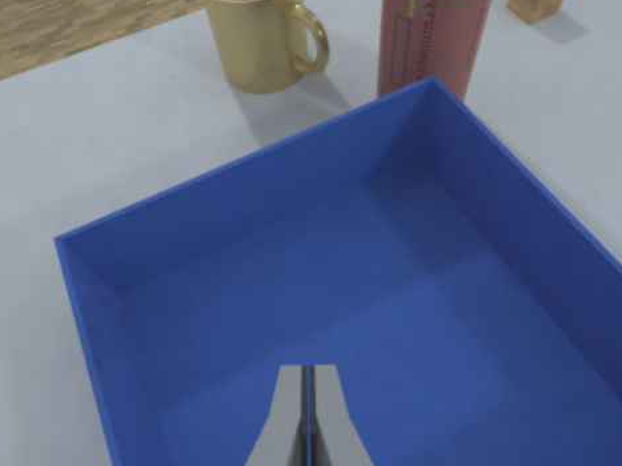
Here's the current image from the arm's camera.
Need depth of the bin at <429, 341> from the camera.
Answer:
27.3 cm.
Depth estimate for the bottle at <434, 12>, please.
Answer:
27.7 cm.
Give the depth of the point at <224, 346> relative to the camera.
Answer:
28.1 cm.
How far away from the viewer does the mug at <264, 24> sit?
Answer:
35.0 cm.
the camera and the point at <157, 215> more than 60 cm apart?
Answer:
No.
